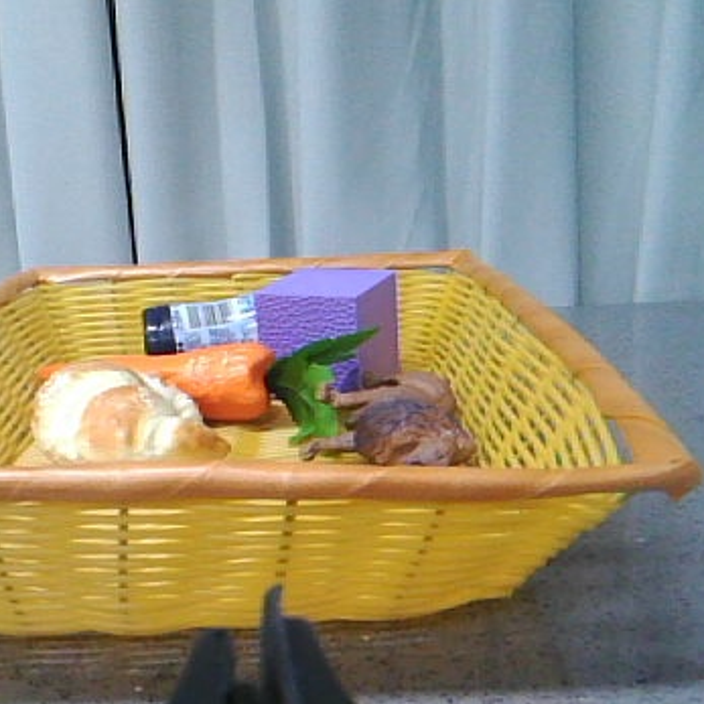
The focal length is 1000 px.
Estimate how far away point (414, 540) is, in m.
0.276
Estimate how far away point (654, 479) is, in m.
0.256
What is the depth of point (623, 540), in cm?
38.9
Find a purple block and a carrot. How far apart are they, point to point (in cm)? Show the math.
Purple block: pixel (309, 305), depth ≈ 51.9 cm
Carrot: pixel (224, 376), depth ≈ 50.6 cm
Offset across the image ≈ 5.8 cm
Depth offset = 51.9 - 50.6 = 1.3 cm
Straight-line distance = sqrt(offset across the image^2 + depth offset^2) = sqrt(5.8^2 + 1.3^2) = 5.9 cm
